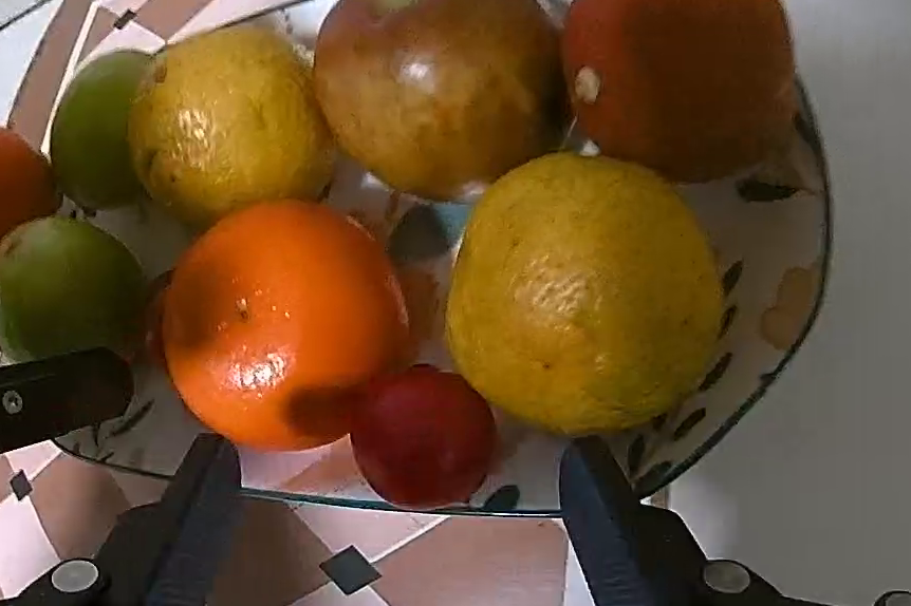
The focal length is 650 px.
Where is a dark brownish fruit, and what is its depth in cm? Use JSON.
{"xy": [440, 94], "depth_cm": 13.4}
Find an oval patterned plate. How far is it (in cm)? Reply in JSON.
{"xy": [768, 218], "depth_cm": 13.3}
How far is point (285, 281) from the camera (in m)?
0.14
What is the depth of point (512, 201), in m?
0.12
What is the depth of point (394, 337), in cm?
14.7
